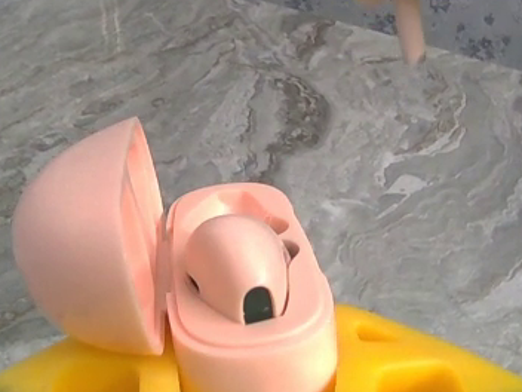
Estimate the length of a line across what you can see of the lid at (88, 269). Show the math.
Real size: about 2.6 cm
Edge pixels: (87, 139), (89, 344)
Size in pixels = sqrt((89 - 87)^2 + (344 - 139)^2) = 205 px
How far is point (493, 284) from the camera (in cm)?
40.1
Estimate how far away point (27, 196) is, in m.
0.071
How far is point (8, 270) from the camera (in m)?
0.393
